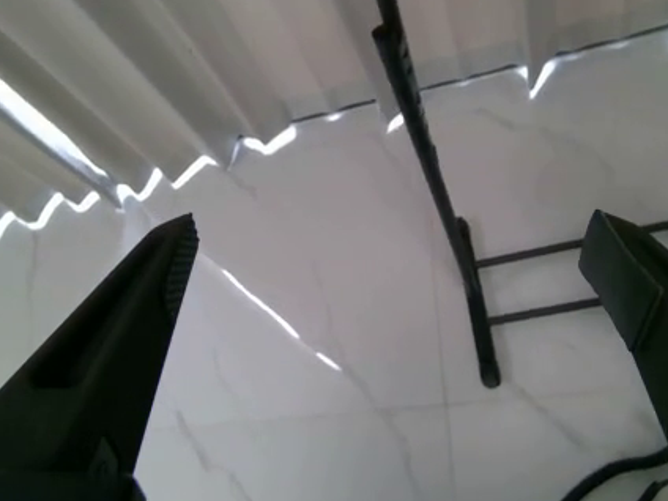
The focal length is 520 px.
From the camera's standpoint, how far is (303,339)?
4.032ft

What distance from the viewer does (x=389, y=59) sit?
1.878 ft

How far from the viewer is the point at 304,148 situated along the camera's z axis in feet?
5.028

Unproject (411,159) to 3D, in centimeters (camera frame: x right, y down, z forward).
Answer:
(21.4, -24.6, 137.7)

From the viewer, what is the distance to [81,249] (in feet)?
5.373

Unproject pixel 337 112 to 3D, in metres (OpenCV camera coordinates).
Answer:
(0.015, -0.418, 1.543)

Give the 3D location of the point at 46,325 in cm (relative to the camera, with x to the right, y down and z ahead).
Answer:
(-84.8, 22.2, 152.8)

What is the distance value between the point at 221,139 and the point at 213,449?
89.1 centimetres

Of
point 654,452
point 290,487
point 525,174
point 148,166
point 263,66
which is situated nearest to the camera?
point 654,452

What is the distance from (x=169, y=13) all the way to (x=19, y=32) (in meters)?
0.354

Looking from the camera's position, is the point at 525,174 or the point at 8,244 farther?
the point at 8,244

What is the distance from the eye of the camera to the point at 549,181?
3.941ft

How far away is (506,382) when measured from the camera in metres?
1.023

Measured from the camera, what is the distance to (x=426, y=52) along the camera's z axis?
1.376 m

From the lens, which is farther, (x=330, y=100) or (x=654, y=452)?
(x=330, y=100)

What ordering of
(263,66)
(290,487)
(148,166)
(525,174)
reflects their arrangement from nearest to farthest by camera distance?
(290,487) → (525,174) → (263,66) → (148,166)

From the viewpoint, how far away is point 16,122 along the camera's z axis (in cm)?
140.6

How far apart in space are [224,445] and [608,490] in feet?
2.569

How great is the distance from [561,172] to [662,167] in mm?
214

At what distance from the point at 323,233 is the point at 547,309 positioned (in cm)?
58.8

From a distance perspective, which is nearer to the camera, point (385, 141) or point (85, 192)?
point (385, 141)

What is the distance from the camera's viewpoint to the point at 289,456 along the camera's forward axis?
3.616ft

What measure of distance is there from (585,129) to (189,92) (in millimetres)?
1048
